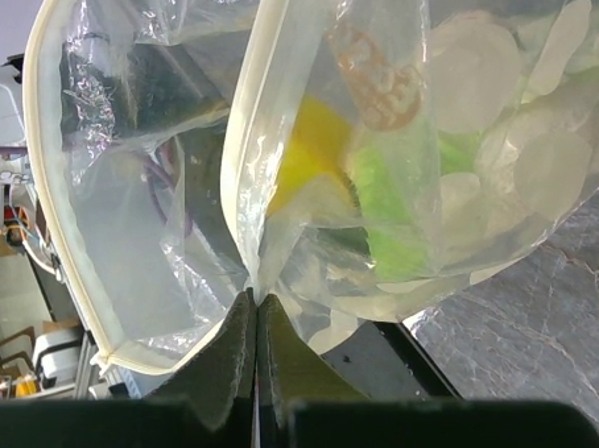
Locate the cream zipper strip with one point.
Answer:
[242, 140]

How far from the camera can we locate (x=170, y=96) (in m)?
0.196

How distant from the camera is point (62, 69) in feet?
0.557

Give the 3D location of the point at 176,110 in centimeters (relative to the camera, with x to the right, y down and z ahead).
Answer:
(-4.8, -4.5, 20.0)

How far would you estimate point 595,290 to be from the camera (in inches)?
10.19

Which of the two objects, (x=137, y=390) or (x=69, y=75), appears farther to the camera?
(x=137, y=390)

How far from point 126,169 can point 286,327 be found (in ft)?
0.382

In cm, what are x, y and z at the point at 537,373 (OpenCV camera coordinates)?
(12.9, 8.2, 28.6)

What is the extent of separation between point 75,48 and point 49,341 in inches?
123.33

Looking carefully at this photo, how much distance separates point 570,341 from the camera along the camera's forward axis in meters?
0.271

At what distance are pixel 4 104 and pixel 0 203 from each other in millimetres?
1075

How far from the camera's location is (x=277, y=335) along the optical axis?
0.353ft

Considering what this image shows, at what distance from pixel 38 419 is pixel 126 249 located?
0.182 meters

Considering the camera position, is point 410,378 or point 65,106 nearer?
point 65,106

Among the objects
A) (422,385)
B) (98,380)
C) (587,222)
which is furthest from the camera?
(98,380)

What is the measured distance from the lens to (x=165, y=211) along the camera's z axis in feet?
0.701

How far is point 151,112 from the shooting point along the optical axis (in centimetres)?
19.5

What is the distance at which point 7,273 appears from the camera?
4.701m
